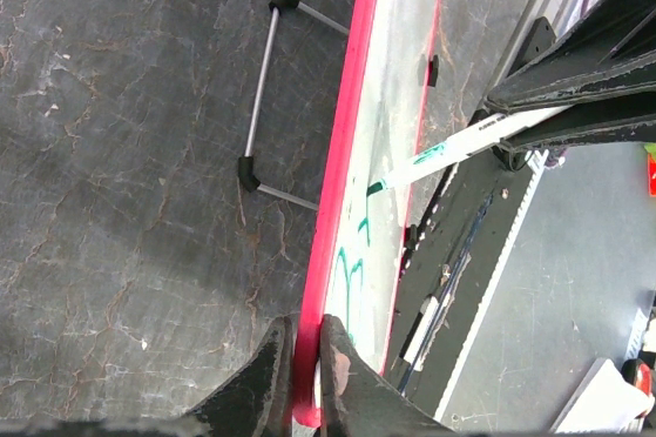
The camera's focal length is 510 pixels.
> In image terms, which way, left or right, should the gripper shift to go from the thin metal leg @ (306,9) over to the marker @ (489,130)? Format: JSON
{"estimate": "right"}
> Which direction, left or right in the image, do you nudge the marker @ (489,130) to move it nearer the thin metal leg @ (306,9)? Format: JSON
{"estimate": "left"}
